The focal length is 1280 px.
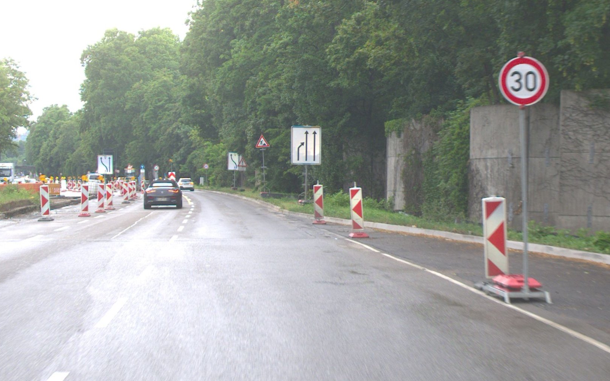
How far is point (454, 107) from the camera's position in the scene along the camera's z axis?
51.8 meters

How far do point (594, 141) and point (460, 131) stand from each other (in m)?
17.4

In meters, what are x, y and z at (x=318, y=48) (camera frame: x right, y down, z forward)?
(0.69, -7.05, 63.75)

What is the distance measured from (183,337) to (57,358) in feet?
5.82

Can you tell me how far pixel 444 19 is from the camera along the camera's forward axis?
118 feet

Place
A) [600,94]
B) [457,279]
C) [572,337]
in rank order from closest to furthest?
[572,337] → [457,279] → [600,94]

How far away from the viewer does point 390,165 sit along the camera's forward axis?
2720 inches

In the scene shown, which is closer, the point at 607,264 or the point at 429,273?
the point at 429,273

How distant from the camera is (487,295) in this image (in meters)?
16.9

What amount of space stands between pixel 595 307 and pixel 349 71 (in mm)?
47663

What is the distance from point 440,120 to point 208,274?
31697 millimetres

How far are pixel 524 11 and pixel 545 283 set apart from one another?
14933mm

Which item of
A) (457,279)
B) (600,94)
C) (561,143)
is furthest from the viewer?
(561,143)

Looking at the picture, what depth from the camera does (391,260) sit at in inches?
944

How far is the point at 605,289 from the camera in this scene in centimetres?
1770

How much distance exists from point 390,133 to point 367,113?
3427mm

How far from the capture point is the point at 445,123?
50478mm

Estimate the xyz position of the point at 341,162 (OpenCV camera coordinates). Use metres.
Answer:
(1.73, -1.34, 61.63)

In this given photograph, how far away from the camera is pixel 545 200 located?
35666mm

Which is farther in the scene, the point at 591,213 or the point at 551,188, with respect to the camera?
the point at 551,188

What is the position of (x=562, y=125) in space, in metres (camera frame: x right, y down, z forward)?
(7.11, -1.78, 35.48)

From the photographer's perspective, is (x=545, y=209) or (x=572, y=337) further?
(x=545, y=209)

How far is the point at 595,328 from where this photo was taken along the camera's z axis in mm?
13256
